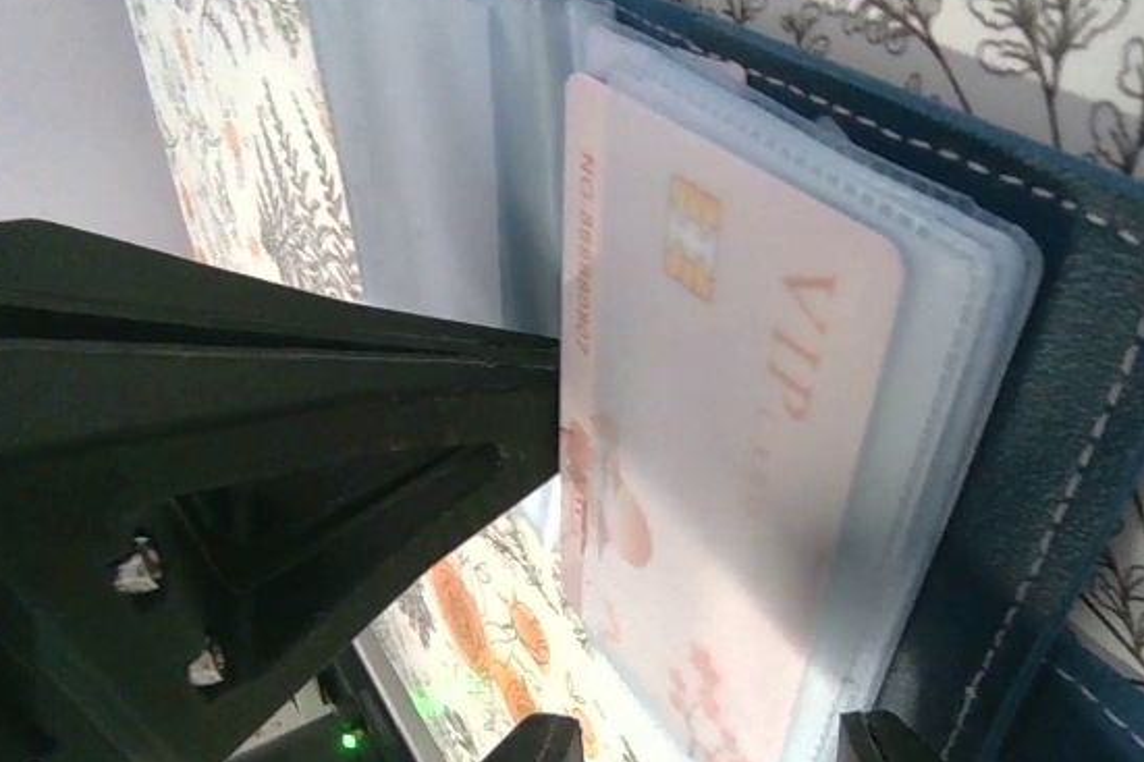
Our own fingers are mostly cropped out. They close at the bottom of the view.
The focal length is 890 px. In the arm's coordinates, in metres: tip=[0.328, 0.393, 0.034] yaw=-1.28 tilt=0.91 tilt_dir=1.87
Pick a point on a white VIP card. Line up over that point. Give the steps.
White VIP card: pixel (733, 283)
Where the gripper would land: (801, 713)
Offset right in the image ≈ -0.008 m
Offset up in the image ≈ 0.048 m
Image right, in the arm's axes = (cos(yaw), sin(yaw)) = (cos(-1.28), sin(-1.28)) = (0.287, -0.958)
Image up, in the arm's axes = (-sin(yaw), cos(yaw)) = (0.958, 0.287)
Move = offset right · image right + offset up · image up = -0.008 · (0.287, -0.958) + 0.048 · (0.958, 0.287) = (0.044, 0.021) m
Goal = tip + move = (0.328, 0.393) + (0.044, 0.021) = (0.372, 0.414) m
Length of the move = √(0.044² + 0.021²) = 0.049 m
Already lined up (within 0.02 m)? 0.049 ≥ 0.02, so no
